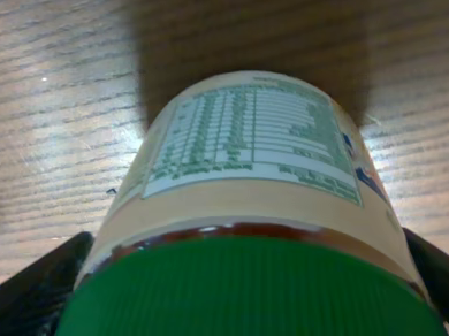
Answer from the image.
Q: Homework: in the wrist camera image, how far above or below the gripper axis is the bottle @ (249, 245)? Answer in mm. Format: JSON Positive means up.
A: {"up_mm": 29}
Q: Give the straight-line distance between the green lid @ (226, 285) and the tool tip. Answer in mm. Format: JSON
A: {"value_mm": 42}
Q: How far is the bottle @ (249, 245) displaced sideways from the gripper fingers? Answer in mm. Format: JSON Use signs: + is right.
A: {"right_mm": 2}
